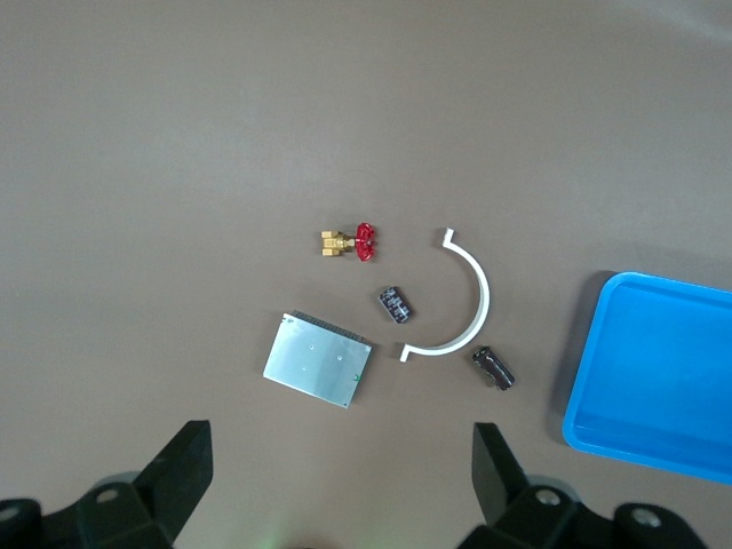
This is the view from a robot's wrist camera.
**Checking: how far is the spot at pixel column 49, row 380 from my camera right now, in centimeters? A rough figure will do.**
69 centimeters or so.

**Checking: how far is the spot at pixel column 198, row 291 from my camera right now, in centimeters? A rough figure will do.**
66 centimeters or so.

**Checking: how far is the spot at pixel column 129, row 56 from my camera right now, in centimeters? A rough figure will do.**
62 centimeters or so.

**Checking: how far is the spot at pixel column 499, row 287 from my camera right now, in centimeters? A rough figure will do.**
63 centimeters or so.

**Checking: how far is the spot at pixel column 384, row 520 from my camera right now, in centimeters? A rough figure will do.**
69 centimeters or so.

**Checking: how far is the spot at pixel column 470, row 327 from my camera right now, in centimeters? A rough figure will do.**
63 centimeters or so.

